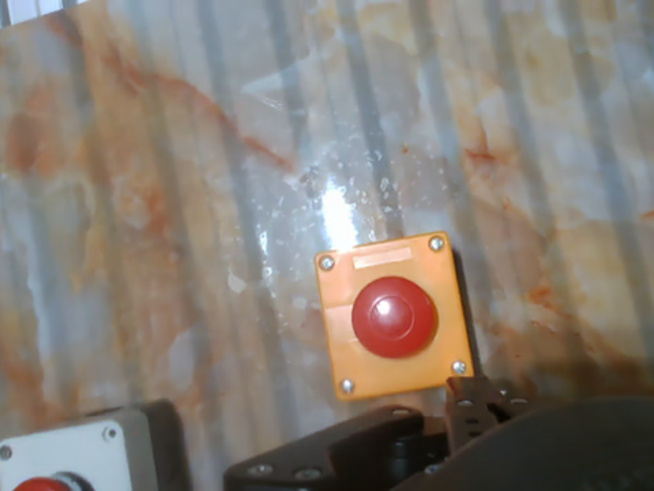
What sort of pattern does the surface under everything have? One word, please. Marbled
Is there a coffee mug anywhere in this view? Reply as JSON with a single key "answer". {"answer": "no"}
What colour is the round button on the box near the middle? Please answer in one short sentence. The round button is red.
Order the surface at (15, 283) and the grey-white box at (78, 457) by distance to the camera: which is closest? The grey-white box at (78, 457)
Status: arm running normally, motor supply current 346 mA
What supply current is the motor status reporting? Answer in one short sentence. The motor supply current is 346 mA.
What's the camera's distance to the orange box at (394, 318)? ~295 mm
